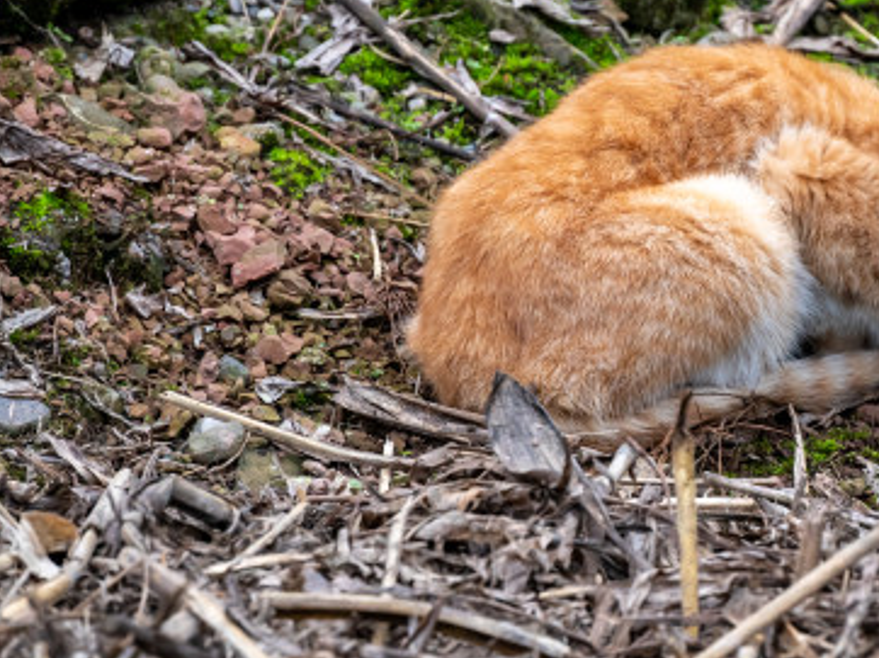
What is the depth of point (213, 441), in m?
4.895
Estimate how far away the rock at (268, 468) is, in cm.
485.5
